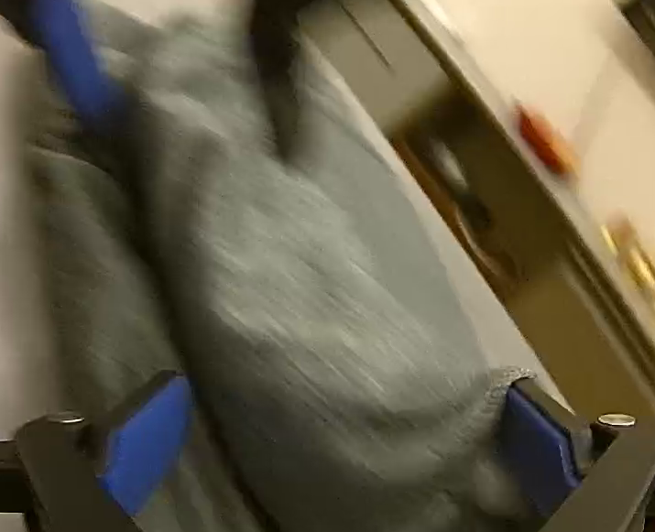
### Distance from pixel (x=485, y=248) to pixel (x=551, y=191), in m?
0.22 m.

### Could you estimate how far pixel (x=485, y=248) is from the camera, in m?
1.59 m.

### Which is farther out, pixel (x=35, y=342) or pixel (x=584, y=177)?
Pixel (x=584, y=177).

### Can you tell how far pixel (x=573, y=31) is from the camera, in m?
1.69 m.

### As seen in the photo, which lies farther from the camera: pixel (x=488, y=60) or pixel (x=551, y=191)?
Pixel (x=488, y=60).

